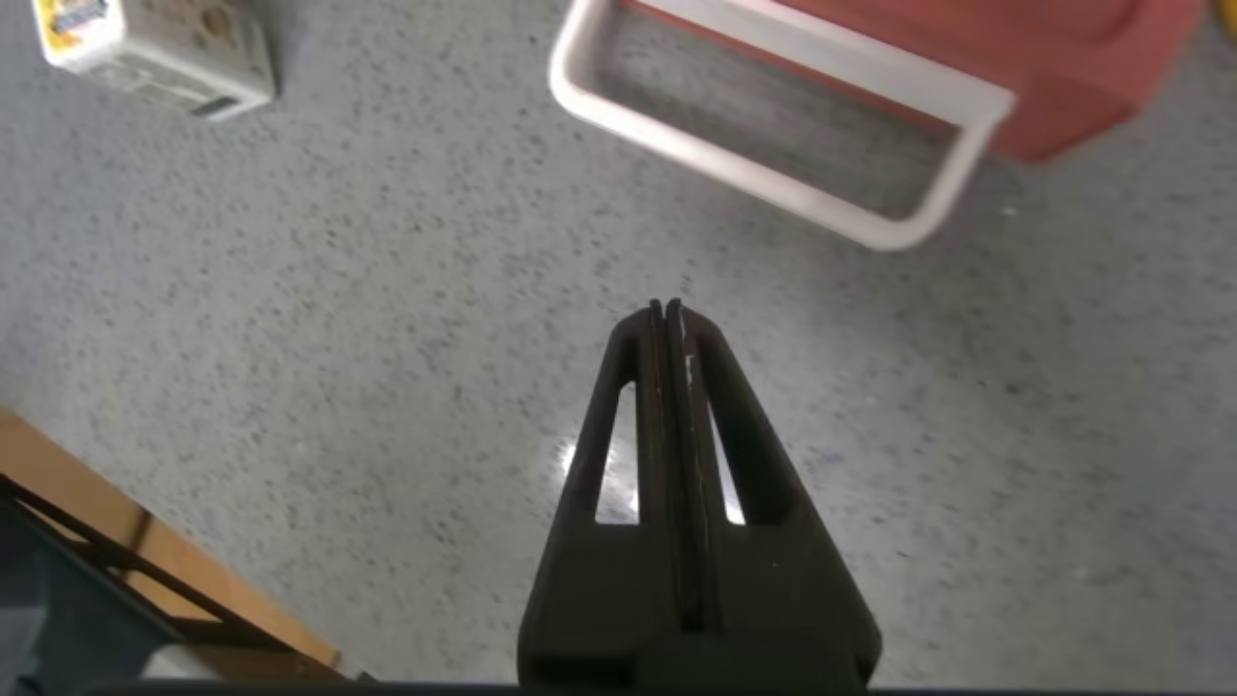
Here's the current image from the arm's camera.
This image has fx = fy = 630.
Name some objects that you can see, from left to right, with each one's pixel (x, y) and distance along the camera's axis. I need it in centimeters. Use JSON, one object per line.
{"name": "small white box", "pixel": [203, 58], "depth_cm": 26.7}
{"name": "red plastic toolbox", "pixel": [1023, 80], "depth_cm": 17.3}

